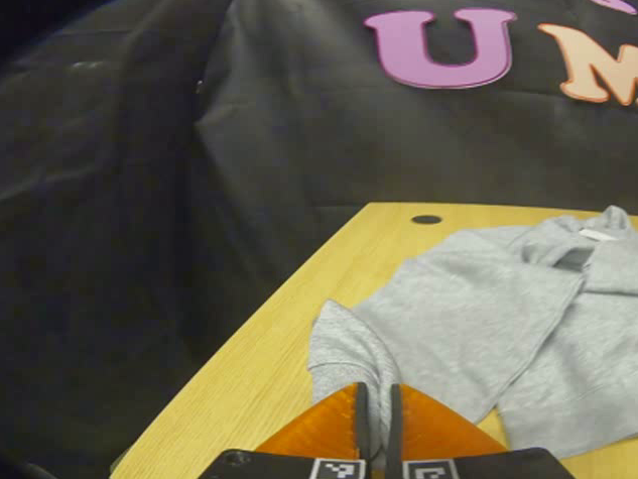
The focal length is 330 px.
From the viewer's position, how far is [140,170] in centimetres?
54.2

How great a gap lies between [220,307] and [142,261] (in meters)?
0.283

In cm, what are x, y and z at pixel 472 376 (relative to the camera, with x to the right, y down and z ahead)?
(10.6, 11.0, 18.9)

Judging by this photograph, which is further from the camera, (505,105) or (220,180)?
(220,180)

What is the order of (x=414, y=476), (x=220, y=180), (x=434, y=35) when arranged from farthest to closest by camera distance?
(x=220, y=180) → (x=434, y=35) → (x=414, y=476)

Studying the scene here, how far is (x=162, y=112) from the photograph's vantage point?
0.559 m

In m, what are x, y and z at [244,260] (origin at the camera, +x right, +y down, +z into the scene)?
(-0.201, 0.060, 0.847)

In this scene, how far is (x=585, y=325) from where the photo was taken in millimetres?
198

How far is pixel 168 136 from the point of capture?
0.597 metres

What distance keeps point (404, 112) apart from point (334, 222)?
1.177ft

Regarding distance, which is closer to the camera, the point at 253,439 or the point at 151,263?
the point at 253,439

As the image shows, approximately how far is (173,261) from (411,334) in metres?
0.568

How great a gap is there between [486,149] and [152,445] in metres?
0.776

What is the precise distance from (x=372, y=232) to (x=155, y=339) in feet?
1.679

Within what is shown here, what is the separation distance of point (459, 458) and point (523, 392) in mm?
152

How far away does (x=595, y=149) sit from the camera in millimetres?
509

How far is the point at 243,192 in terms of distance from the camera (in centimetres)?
78.5

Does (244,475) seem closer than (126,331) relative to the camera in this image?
Yes

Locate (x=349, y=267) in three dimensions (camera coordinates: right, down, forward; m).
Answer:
(0.040, 0.042, 0.426)

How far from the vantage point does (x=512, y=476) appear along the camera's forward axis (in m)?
0.047

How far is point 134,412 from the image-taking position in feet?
1.676

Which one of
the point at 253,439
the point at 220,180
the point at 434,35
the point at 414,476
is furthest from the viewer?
the point at 220,180

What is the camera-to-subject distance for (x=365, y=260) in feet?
1.437
